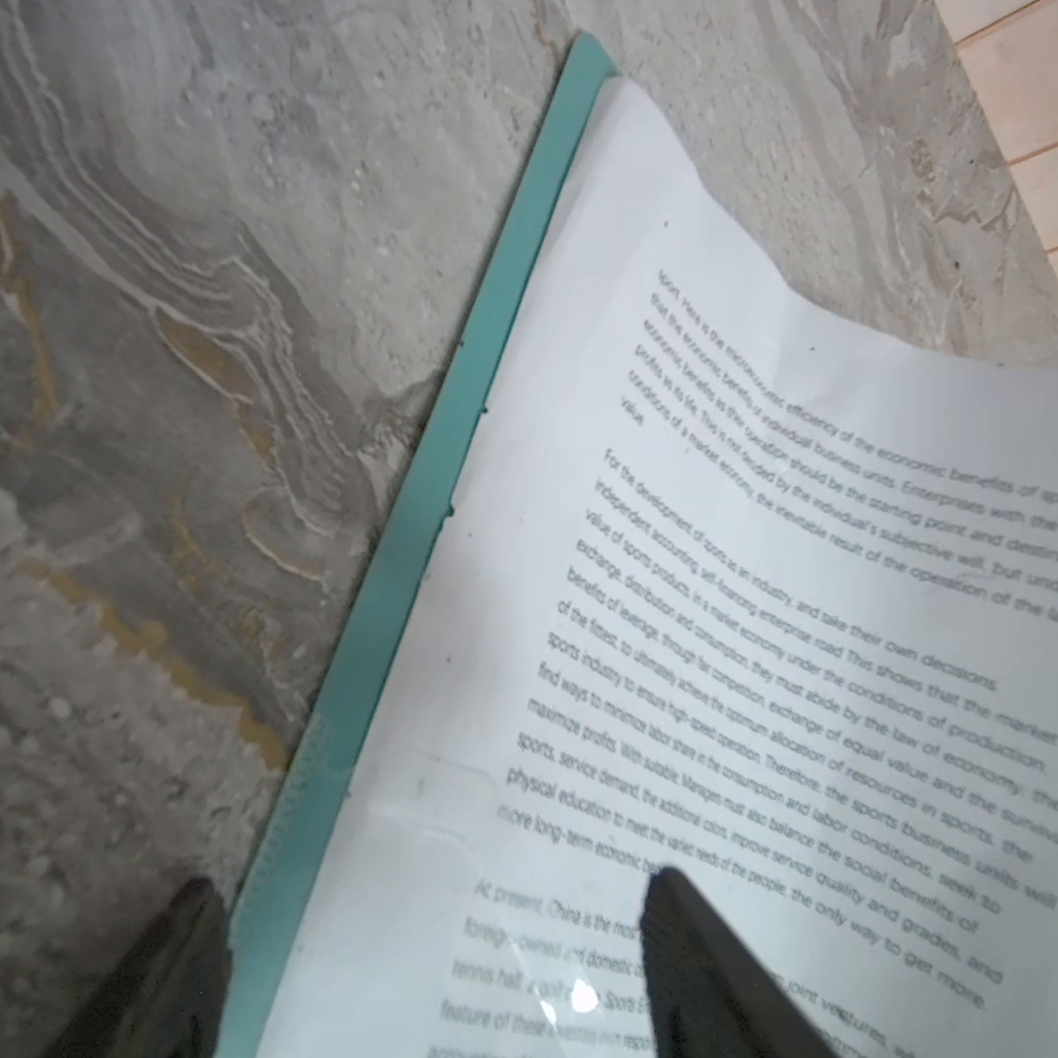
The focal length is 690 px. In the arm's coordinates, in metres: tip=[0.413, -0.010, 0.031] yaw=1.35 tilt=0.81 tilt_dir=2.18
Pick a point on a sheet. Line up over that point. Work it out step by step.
Sheet: pixel (798, 628)
Where the gripper would land: (351, 867)
Error right in the picture ≈ 0.130 m
Error up in the picture ≈ 0.031 m
Picture right, in the arm's axes = (cos(yaw), sin(yaw)) = (cos(1.35), sin(1.35)) = (0.219, 0.976)
Picture up, in the arm's axes = (-sin(yaw), cos(yaw)) = (-0.976, 0.219)
Move = error right × picture right + error up × picture up = 0.130 × (0.219, 0.976) + 0.031 × (-0.976, 0.219) = (-0.002, 0.134) m
Goal = tip + move = (0.413, -0.010) + (-0.002, 0.134) = (0.411, 0.124) m
Distance to move = √((-0.002)² + 0.134²) = 0.134 m
Lined up to begin with (within 0.02 m)? 0.134 ≥ 0.02, so no
